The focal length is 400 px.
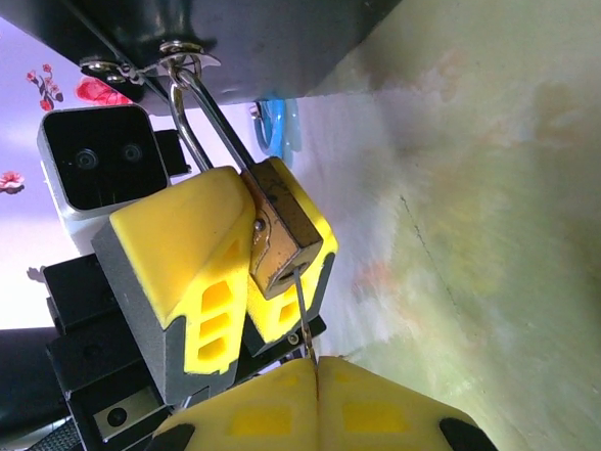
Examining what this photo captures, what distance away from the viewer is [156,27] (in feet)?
0.300

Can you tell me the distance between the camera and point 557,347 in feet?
0.204

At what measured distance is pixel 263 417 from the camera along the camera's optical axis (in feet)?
0.240

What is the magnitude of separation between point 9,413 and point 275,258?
0.532ft

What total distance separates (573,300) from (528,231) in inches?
0.50

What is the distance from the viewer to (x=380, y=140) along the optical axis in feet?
0.410

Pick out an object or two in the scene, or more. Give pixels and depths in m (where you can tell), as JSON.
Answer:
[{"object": "key", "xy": [304, 317]}, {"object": "brass padlock", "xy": [284, 242], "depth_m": 0.092}]

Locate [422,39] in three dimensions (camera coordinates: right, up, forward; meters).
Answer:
(0.028, 0.043, 0.089)

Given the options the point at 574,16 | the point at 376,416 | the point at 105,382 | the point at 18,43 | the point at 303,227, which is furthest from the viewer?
the point at 18,43

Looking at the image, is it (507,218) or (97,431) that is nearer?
(507,218)

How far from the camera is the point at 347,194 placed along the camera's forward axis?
0.570ft

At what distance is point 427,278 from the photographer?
10.6 cm

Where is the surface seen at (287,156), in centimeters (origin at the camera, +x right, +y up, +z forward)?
(-1.1, 6.0, 34.8)

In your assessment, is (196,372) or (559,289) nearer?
(559,289)

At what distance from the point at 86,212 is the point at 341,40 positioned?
117 mm

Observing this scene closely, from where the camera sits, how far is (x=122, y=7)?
0.264ft

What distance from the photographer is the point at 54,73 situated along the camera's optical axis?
62.9 centimetres
